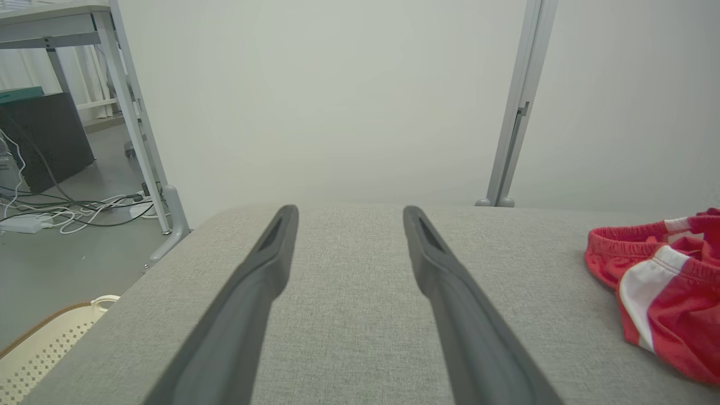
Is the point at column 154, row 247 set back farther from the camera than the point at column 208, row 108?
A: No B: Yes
B
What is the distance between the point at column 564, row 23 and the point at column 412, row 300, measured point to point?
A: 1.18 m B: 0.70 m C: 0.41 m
B
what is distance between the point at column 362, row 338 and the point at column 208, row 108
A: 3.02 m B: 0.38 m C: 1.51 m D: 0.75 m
D
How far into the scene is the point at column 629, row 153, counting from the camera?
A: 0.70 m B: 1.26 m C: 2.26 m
A
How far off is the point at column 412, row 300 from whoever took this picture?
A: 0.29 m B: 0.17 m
A
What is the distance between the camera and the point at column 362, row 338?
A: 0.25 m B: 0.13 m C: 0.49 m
A
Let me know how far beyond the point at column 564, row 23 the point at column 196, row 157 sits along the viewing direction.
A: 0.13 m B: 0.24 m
B
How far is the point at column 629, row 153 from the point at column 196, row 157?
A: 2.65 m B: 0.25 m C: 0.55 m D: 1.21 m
D
